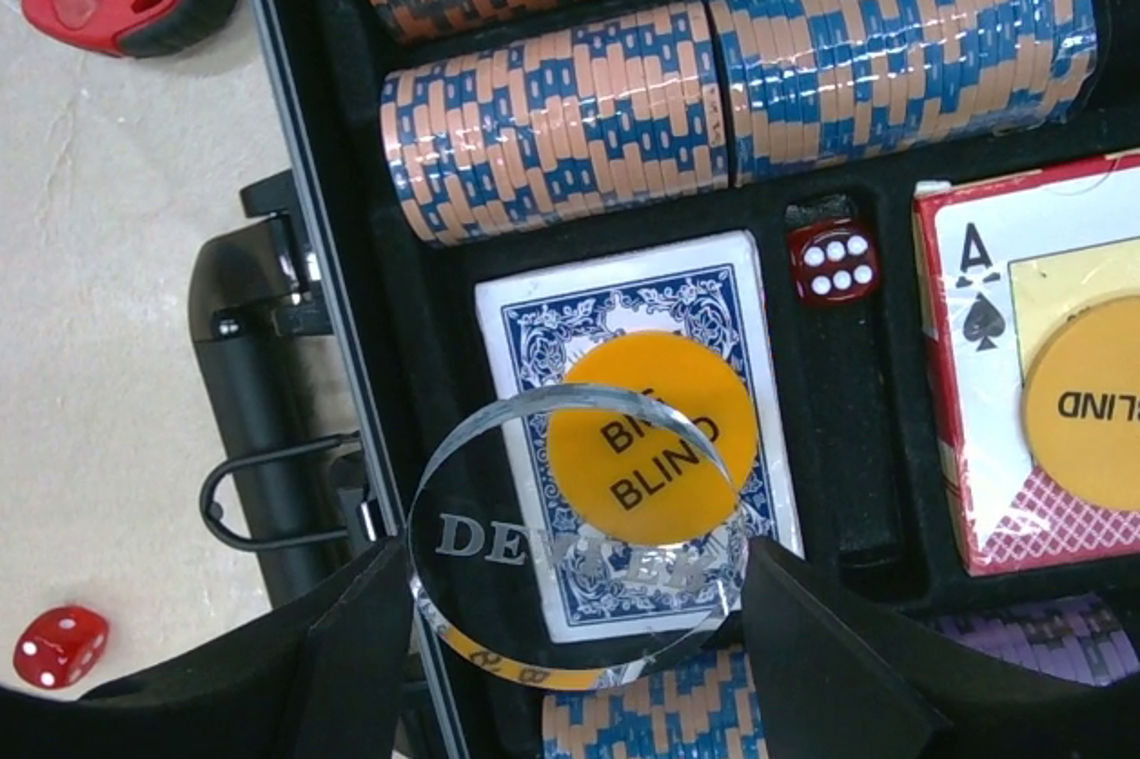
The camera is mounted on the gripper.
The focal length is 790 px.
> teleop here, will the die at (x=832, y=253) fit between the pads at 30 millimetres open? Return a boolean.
true
